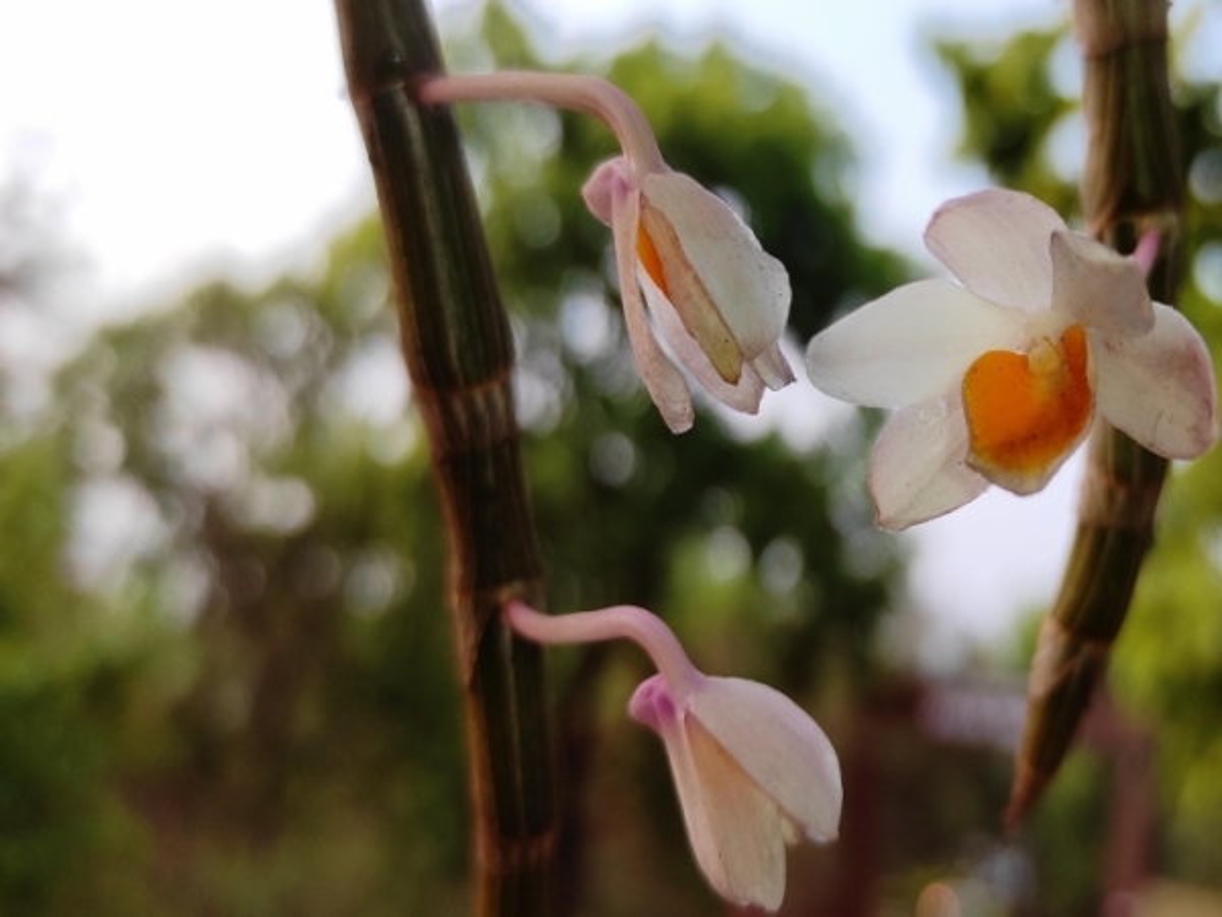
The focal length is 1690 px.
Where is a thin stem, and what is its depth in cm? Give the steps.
Position in the image: (559, 98)
Endpoints: (424, 80), (652, 129)
Apparent size = sqrt((652 - 424)^2 + (129 - 80)^2) = 233 px
Actual size: about 2.1 cm
Depth = focal length * actual size / apparent size = 1690 * 2.1 / 233 = 15.2 cm
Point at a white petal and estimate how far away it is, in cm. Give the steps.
Position in the image: (640, 325)
Endpoints: (618, 188), (677, 433)
Apparent size = sqrt((677 - 618)^2 + (433 - 188)^2) = 252 px
Actual size: about 2.2 cm
Depth = focal length * actual size / apparent size = 1690 * 2.2 / 252 = 14.8 cm
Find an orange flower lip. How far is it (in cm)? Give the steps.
Position in the image: (1029, 410)
Endpoints: (990, 479), (1076, 325)
Apparent size = sqrt((1076 - 990)^2 + (479 - 325)^2) = 176 px
Actual size: about 1.6 cm
Depth = focal length * actual size / apparent size = 1690 * 1.6 / 176 = 15.4 cm
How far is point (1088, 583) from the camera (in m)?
0.20
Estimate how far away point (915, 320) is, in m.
0.16
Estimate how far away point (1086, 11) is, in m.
0.19
